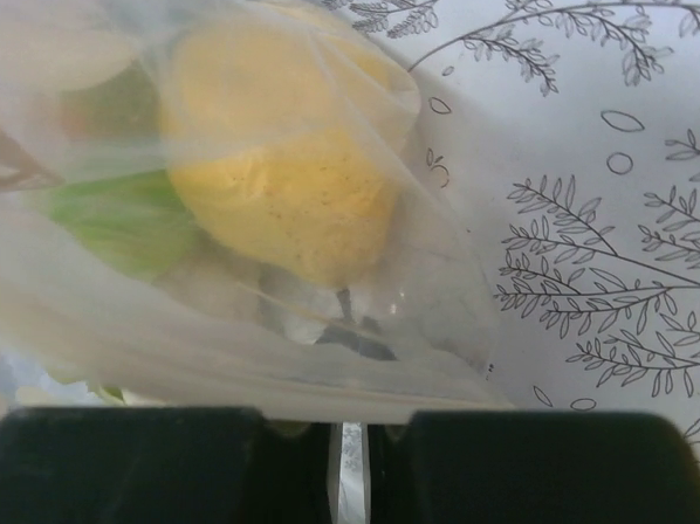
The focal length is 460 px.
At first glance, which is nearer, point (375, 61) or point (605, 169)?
point (605, 169)

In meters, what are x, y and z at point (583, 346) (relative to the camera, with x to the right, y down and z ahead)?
(0.071, 0.026, 0.137)

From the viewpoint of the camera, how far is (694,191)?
0.116 metres

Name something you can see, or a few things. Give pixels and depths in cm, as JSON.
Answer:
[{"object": "yellow fruit", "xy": [287, 185], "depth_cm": 14.8}]

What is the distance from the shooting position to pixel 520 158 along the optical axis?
0.141 meters

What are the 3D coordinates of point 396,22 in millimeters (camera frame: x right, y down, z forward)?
(16, -83, 161)

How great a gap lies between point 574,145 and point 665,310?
0.052 metres

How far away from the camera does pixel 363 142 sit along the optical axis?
14.9cm

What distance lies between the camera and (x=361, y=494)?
0.199m

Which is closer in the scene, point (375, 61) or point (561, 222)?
point (561, 222)

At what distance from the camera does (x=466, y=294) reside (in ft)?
0.519

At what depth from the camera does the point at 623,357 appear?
0.131 meters

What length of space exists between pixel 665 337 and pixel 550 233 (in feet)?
0.138

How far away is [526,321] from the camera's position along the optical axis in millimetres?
147

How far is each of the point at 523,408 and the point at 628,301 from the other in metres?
0.050

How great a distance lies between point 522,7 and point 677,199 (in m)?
0.070

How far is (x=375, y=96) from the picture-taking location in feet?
0.505

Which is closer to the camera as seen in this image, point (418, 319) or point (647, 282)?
point (647, 282)
